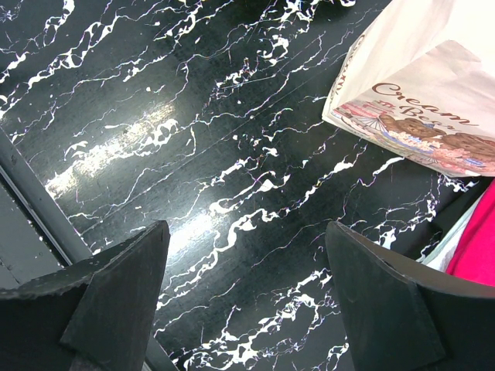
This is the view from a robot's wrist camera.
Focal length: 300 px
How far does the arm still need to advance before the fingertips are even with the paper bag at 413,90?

About 0.125m

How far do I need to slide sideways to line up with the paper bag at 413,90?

Right 0.128m

